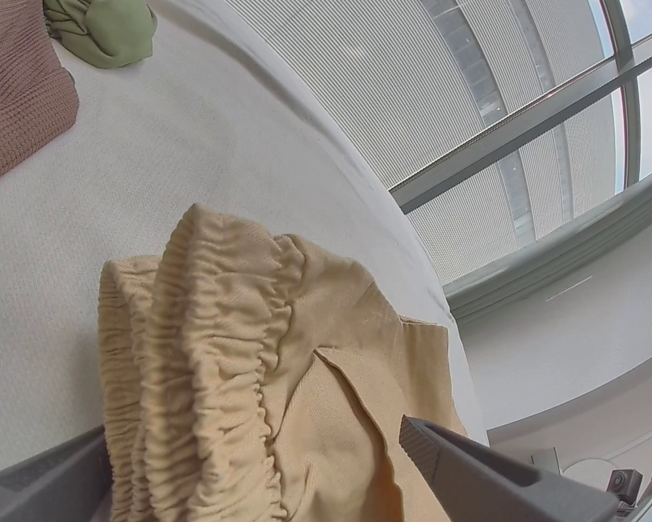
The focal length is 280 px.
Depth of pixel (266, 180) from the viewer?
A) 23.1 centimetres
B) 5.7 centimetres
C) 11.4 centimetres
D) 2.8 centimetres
A
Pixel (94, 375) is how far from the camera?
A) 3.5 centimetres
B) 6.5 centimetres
B
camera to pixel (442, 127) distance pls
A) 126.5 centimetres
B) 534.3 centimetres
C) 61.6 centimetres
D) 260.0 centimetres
A
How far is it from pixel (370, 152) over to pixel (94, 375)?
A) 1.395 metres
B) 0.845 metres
A
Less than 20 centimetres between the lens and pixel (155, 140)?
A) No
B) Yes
B
